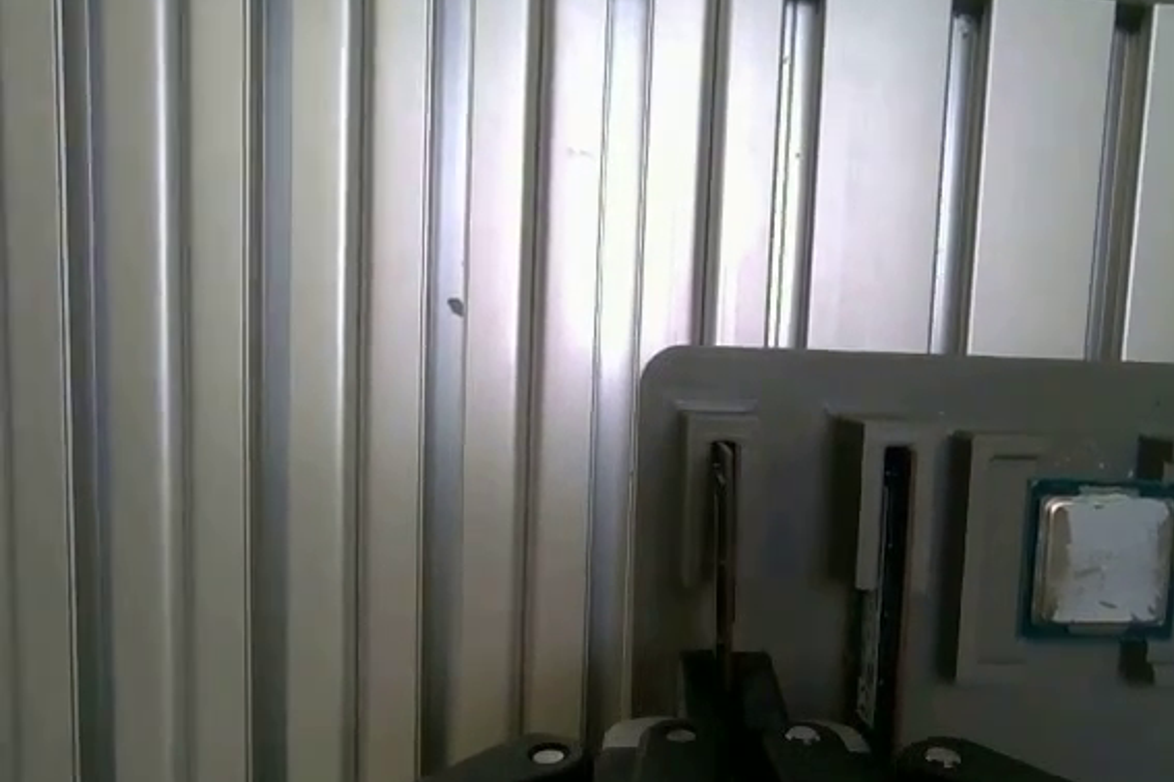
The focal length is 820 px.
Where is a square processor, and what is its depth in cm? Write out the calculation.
Pixel: (1102, 543)
Endpoints: (1101, 635), (1104, 482)
Size in pixels = sqrt((1104 - 1101)^2 + (635 - 482)^2) = 153 px
Actual size ≈ 3.5 cm
Depth = focal length * actual size / size in pixels = 820 * 3.5 / 153 = 18.8 cm
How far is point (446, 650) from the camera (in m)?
0.195
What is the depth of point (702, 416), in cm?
17.9
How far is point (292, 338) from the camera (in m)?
0.185
